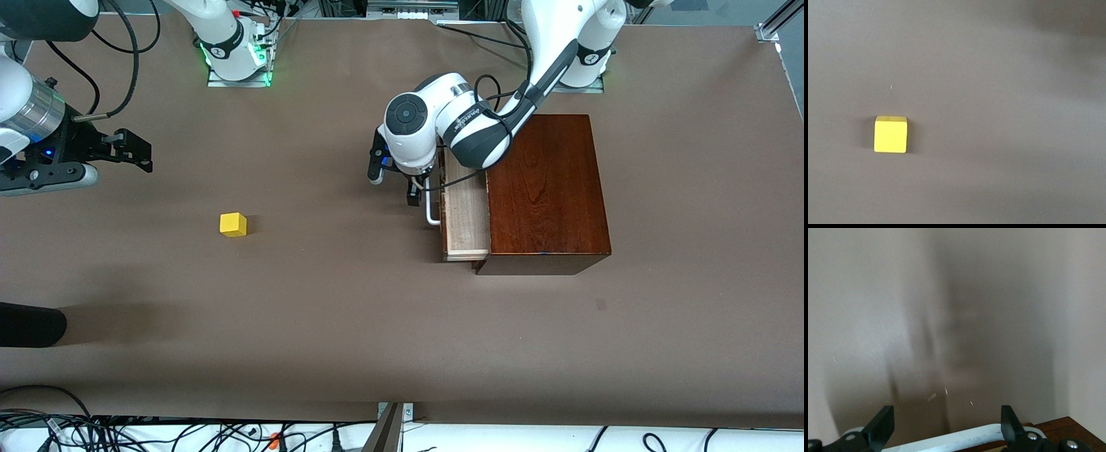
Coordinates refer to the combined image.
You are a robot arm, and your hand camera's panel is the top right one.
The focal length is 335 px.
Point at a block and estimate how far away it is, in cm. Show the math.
Pixel: (891, 134)
Opposite edges: (891, 116), (891, 153)
Size in pixels = 153 − 116 = 37 px
Actual size ≈ 5.7 cm
Depth = focal length × actual size / size in pixels = 335 × 5.7 / 37 = 51.6 cm
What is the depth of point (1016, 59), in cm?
54.3
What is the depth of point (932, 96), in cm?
55.4
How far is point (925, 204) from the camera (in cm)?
58.9
